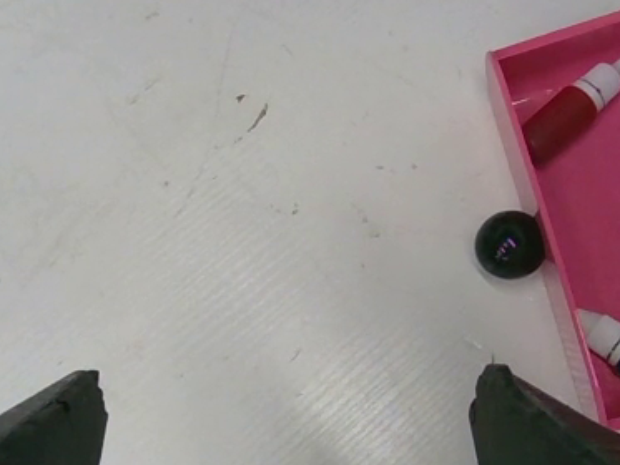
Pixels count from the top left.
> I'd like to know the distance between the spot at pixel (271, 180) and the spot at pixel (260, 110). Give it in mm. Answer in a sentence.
As the crow flies, the spot at pixel (271, 180) to the spot at pixel (260, 110) is 41 millimeters.
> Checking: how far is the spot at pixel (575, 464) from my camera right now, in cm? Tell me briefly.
The depth of the spot at pixel (575, 464) is 9.5 centimeters.
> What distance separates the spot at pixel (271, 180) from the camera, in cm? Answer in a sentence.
In this image, the depth of the spot at pixel (271, 180) is roughly 37.4 centimeters.
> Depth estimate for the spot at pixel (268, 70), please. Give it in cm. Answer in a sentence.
Measured from the camera, the spot at pixel (268, 70) is 39.5 centimeters away.
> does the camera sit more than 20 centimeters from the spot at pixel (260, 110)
yes
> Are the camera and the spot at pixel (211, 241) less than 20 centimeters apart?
no
